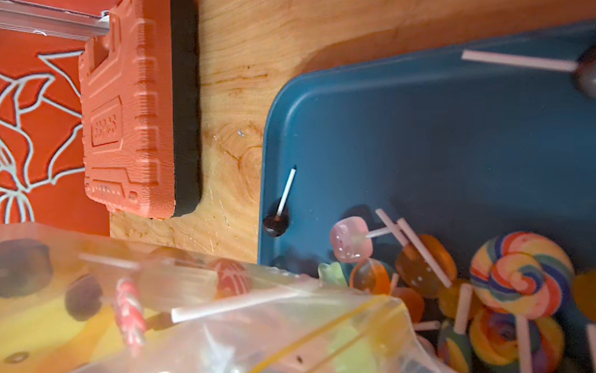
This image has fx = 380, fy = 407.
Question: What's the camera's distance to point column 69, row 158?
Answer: 61.6 cm

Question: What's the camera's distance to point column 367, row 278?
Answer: 18.3 cm

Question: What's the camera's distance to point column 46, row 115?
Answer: 58.7 cm

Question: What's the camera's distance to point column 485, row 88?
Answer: 15.3 cm

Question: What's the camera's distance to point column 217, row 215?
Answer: 32.2 cm

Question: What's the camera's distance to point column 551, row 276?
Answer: 13.0 cm

